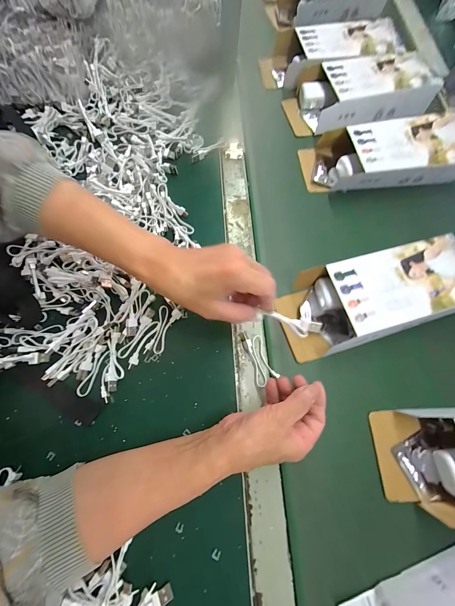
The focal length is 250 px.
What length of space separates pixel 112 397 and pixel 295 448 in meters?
0.217

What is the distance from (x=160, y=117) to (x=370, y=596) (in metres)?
0.693

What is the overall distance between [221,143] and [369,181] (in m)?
0.250

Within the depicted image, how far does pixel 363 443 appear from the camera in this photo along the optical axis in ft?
1.288

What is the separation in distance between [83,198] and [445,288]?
1.404ft

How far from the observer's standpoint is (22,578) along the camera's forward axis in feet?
0.620

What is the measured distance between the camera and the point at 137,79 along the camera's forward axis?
0.419 metres

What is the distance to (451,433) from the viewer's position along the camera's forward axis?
12.45 inches

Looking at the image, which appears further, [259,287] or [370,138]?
[370,138]

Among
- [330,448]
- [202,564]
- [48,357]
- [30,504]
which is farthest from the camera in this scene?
[330,448]

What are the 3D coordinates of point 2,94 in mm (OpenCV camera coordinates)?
(-382, -352, 421)

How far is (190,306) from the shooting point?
0.790ft

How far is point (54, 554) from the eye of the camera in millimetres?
214

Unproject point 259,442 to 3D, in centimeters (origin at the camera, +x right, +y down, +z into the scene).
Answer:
(2.8, 12.7, 23.1)

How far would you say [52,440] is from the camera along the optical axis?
28.9 cm

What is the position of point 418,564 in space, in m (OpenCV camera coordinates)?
(0.202, 0.279, 0.276)

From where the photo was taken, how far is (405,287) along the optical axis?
1.080ft

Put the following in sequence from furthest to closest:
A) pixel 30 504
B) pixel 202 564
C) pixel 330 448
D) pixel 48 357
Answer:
1. pixel 330 448
2. pixel 48 357
3. pixel 202 564
4. pixel 30 504

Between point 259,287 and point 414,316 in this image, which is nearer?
point 259,287

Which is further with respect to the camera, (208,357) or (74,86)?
(74,86)

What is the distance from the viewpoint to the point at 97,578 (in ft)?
0.796

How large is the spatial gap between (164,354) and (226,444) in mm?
137

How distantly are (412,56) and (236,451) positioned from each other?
0.720m
